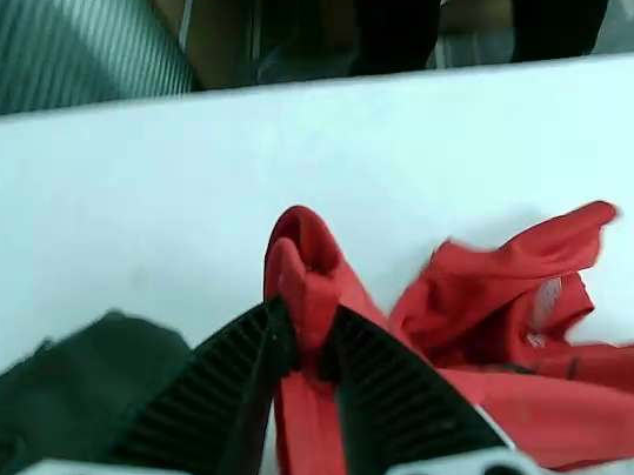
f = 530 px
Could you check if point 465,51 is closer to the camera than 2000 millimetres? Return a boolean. true
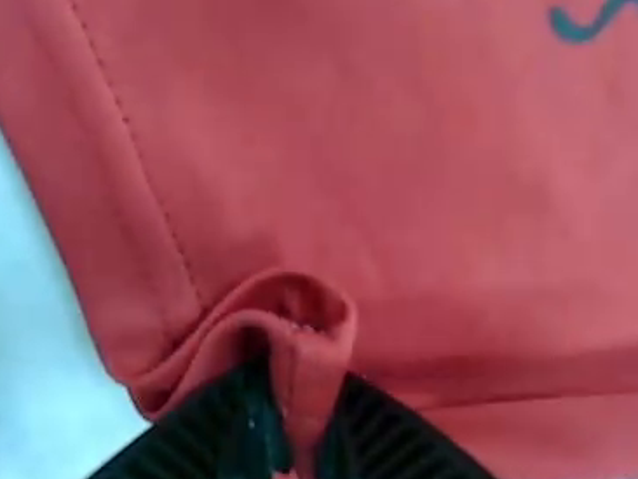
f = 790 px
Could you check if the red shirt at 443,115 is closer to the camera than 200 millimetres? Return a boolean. true
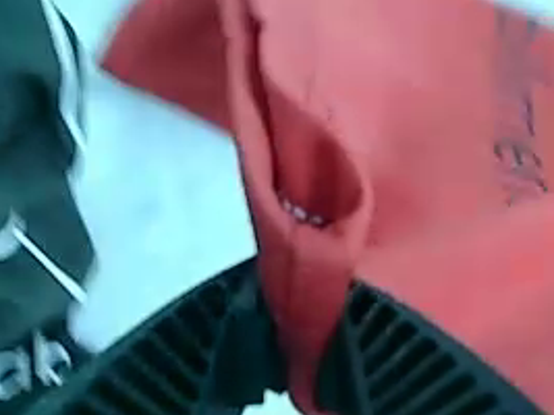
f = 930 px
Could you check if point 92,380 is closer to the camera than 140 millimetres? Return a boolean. true
